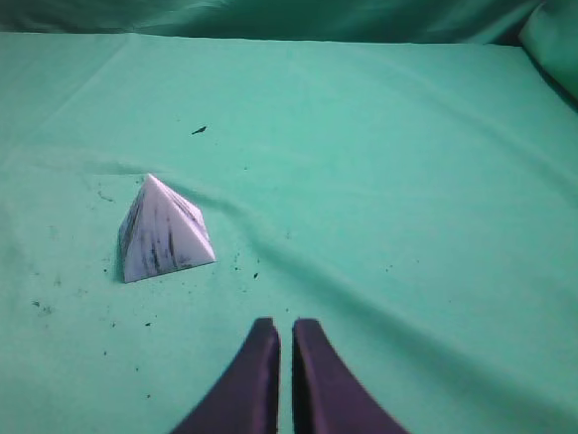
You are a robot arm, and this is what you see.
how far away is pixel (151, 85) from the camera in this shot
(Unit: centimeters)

47.0 cm, roughly.

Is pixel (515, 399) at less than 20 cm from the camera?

No

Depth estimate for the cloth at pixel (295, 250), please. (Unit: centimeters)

32.1 cm.

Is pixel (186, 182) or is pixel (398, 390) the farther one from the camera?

Pixel (186, 182), by depth.

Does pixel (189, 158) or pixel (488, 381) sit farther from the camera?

Pixel (189, 158) lies farther out.

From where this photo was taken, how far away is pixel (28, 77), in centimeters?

The camera is 48.3 cm from pixel (28, 77).

